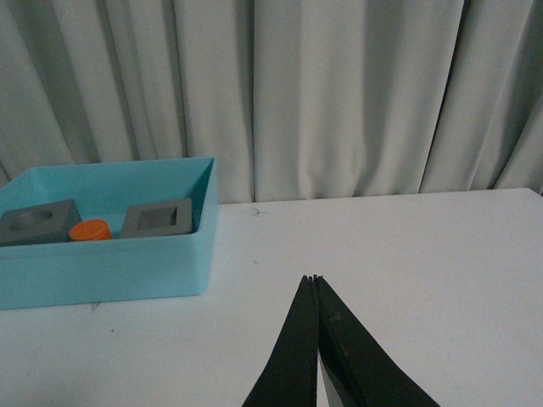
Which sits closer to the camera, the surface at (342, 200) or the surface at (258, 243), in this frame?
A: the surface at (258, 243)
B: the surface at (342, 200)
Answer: A
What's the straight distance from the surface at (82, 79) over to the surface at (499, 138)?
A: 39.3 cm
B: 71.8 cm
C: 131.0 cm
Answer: B
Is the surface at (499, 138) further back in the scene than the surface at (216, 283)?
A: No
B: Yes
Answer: B
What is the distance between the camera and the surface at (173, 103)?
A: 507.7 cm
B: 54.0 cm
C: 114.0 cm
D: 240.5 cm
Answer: B
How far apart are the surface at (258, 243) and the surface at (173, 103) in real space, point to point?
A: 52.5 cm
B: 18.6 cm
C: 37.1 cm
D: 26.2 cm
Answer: D
